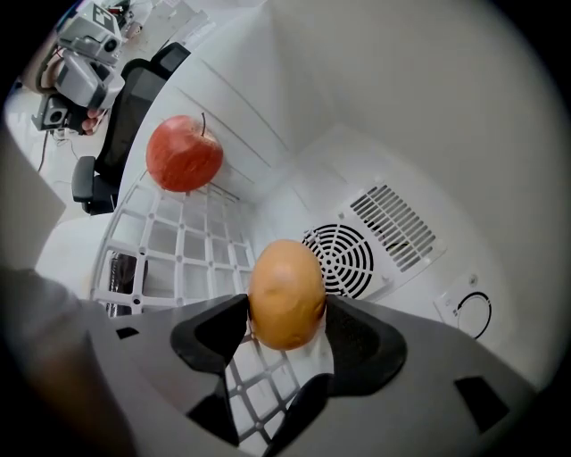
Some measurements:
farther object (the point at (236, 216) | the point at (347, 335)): the point at (236, 216)
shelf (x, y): (178, 241)
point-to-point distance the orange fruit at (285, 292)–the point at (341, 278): 0.063 meters
